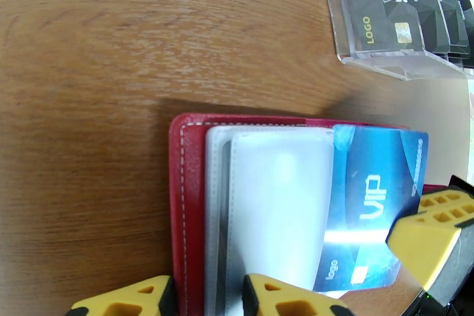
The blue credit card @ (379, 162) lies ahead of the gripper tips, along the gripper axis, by 0.9 inches.
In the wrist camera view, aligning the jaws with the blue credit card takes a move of 2.6 inches to the right and 1.5 inches up.
